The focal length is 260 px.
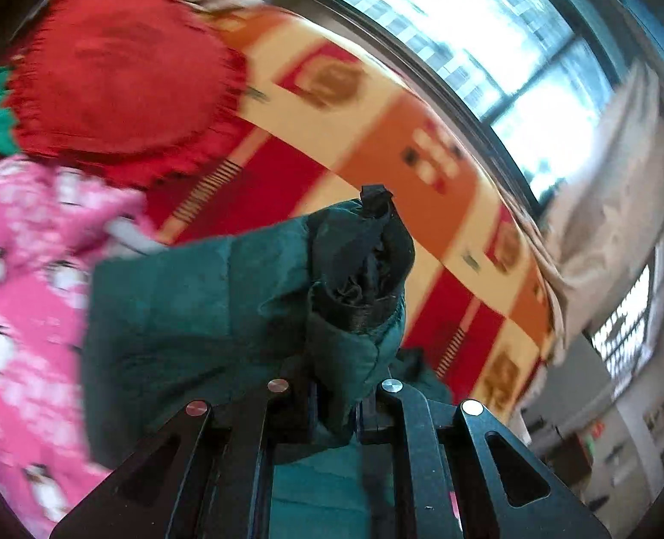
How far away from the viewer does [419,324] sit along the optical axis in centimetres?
47.1

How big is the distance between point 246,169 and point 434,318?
16.93 inches

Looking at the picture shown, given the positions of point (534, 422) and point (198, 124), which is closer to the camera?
point (198, 124)

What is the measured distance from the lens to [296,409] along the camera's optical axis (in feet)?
0.24

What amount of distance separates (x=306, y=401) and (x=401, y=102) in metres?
0.53

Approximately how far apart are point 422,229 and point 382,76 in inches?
12.67

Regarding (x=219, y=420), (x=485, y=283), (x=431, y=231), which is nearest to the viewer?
(x=219, y=420)

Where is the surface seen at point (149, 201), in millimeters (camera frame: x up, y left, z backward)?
(94, 248, -290)

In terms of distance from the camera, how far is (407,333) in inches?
18.24

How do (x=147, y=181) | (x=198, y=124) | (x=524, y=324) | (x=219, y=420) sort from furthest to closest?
(x=524, y=324) > (x=198, y=124) > (x=147, y=181) > (x=219, y=420)

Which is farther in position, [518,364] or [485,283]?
[518,364]

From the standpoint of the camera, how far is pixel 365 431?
0.223ft

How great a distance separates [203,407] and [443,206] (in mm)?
507

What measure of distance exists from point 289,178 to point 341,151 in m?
0.10

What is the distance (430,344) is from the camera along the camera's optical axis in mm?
483

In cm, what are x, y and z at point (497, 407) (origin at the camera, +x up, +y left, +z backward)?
(-37.6, -45.4, -54.9)

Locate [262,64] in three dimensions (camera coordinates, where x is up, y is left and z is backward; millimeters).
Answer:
(365, 122, -354)

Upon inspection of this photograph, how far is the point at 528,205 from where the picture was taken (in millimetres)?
768

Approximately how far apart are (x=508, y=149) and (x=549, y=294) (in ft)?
2.06

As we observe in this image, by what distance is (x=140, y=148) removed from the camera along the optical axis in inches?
10.00

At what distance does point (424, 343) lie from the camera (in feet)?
1.57

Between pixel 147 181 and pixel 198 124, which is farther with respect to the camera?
pixel 198 124

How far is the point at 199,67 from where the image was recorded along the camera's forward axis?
264mm
